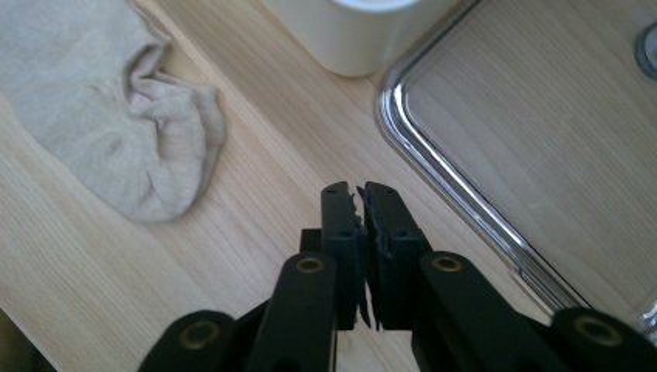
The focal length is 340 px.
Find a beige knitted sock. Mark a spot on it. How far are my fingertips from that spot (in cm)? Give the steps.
Where the fingertips would meet: at (354, 211), depth ≈ 11.2 cm
Beige knitted sock: at (129, 123), depth ≈ 18.3 cm
Ahead = object depth − fingertip depth = 18.3 − 11.2 = 7.1 cm
Right of the fingertips ≈ -11.7 cm
Down from the fingertips ≈ -4.3 cm
Total distance = √(ahead² + right² + down²) = √(7.1² + (-11.7)² + (-4.3)²) = 14.3 cm
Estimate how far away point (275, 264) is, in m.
0.182
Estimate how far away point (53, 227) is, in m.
0.178
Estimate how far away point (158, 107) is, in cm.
18.4
